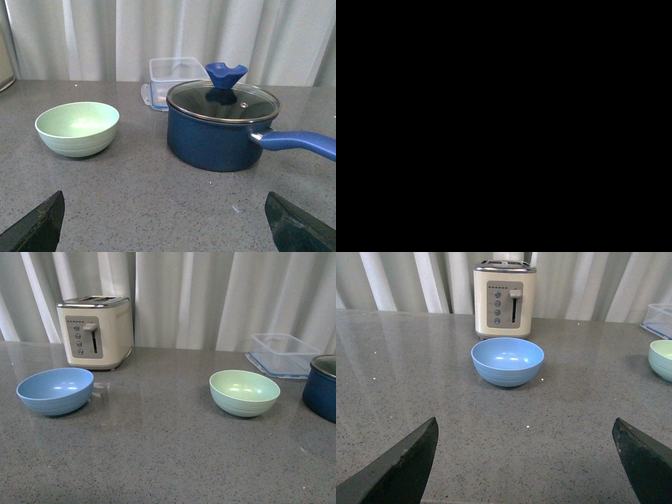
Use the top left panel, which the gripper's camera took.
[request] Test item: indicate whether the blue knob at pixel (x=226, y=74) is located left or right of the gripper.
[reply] Right, no doubt.
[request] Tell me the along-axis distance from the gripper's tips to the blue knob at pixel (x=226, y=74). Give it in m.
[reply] Something like 0.265 m.
